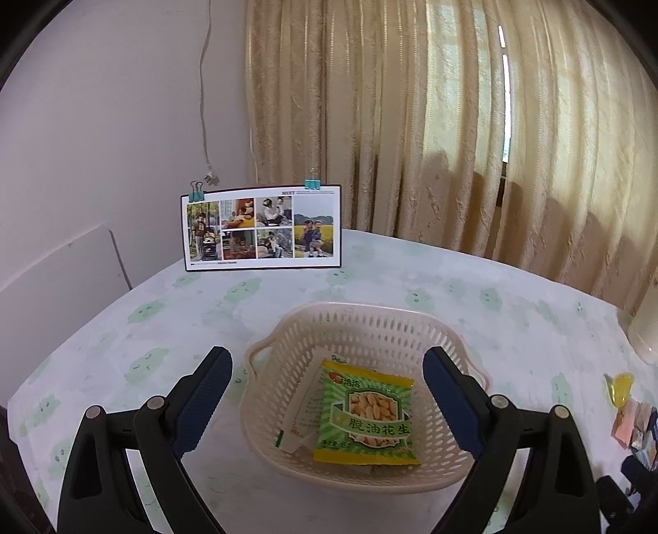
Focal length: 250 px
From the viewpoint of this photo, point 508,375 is 22.9 cm away.
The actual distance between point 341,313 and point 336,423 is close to 10.4 cm.
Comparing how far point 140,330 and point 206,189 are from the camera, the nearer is point 140,330.
